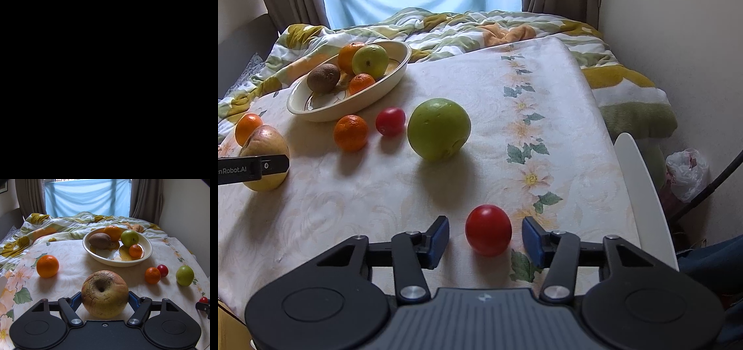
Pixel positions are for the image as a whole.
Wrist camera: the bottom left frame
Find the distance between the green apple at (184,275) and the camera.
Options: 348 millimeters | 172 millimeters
172 millimeters
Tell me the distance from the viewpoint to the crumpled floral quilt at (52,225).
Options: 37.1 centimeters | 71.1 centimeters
71.1 centimeters
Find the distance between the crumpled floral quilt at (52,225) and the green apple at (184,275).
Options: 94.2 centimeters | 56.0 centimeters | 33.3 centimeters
94.2 centimeters
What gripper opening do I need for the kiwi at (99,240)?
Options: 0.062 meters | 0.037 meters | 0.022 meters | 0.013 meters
0.062 meters
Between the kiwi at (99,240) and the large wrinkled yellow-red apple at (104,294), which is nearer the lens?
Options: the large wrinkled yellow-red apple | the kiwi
the large wrinkled yellow-red apple
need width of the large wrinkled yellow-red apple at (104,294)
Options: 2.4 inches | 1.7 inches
2.4 inches
